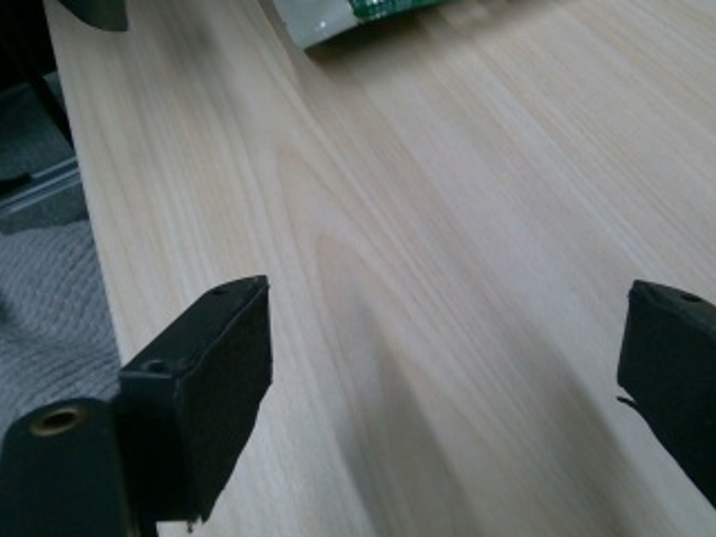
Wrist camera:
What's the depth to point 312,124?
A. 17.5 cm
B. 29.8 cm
A
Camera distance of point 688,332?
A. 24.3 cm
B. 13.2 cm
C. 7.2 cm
C
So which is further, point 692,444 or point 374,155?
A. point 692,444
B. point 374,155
B
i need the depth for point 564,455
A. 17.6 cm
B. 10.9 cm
B
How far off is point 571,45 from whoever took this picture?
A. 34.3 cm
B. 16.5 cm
B
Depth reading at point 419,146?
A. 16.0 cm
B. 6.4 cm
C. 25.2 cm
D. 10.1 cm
A
